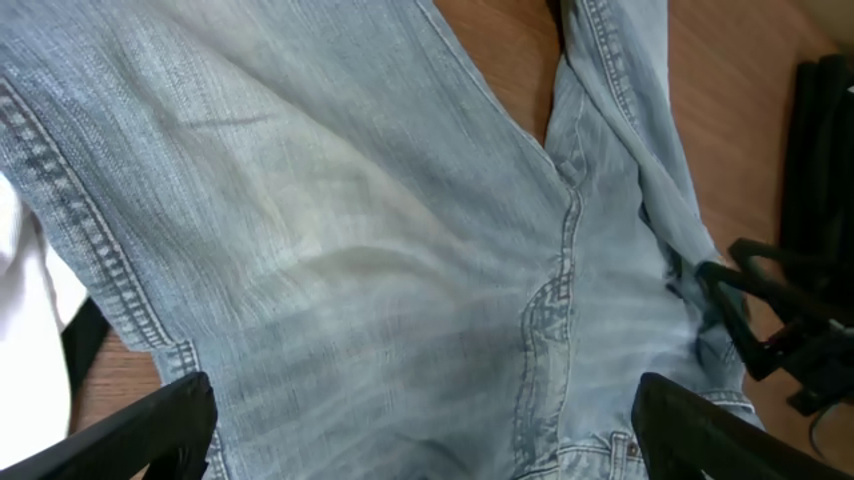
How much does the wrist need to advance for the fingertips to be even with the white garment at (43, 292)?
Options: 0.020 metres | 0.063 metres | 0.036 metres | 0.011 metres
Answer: 0.063 metres
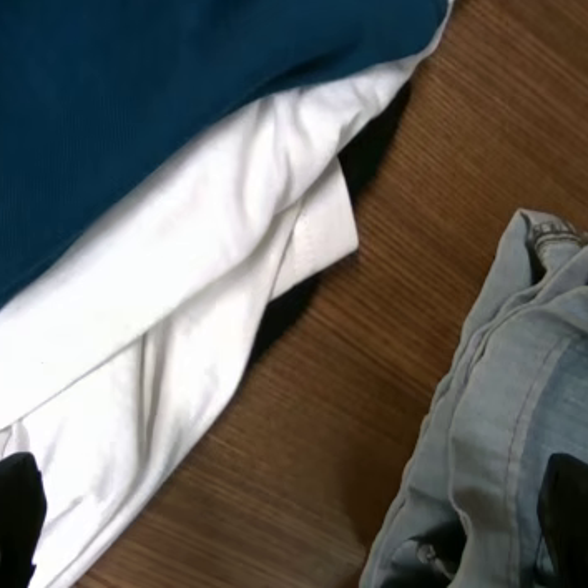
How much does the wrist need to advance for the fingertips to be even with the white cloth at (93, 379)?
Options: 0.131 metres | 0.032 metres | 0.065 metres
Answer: 0.065 metres
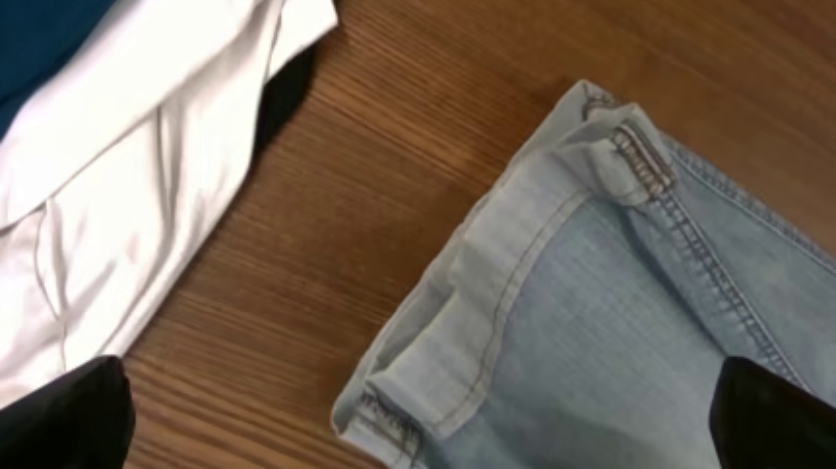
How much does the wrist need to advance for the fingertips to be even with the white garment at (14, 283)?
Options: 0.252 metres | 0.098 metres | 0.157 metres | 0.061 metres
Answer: 0.098 metres
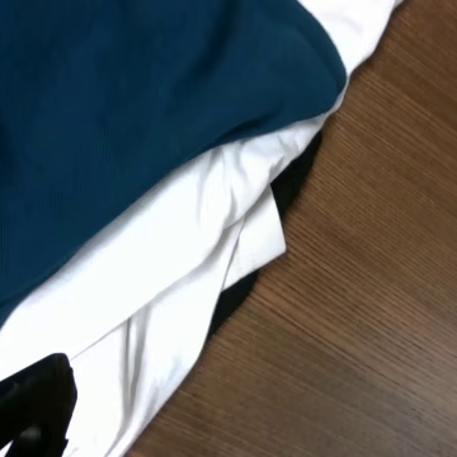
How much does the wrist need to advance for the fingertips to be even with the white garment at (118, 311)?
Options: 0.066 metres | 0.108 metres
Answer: 0.066 metres
